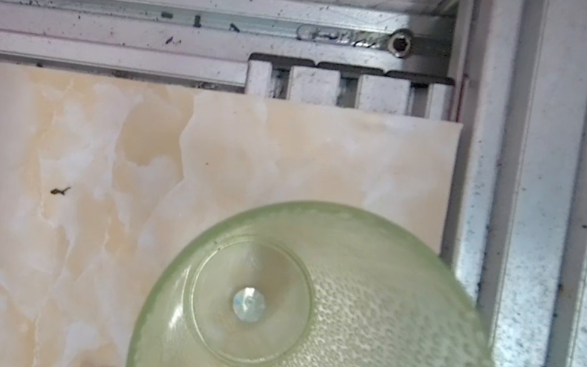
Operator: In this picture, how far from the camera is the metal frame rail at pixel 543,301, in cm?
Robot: Maybe 22.5 cm.
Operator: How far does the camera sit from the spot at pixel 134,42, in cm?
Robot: Somewhere near 23.5 cm.
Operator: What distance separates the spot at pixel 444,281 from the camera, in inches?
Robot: Depth: 4.4 in.
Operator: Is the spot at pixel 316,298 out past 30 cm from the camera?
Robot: nope
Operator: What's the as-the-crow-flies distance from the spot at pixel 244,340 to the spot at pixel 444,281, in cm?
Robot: approx 10.7 cm
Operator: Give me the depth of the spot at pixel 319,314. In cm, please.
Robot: About 19.7 cm.
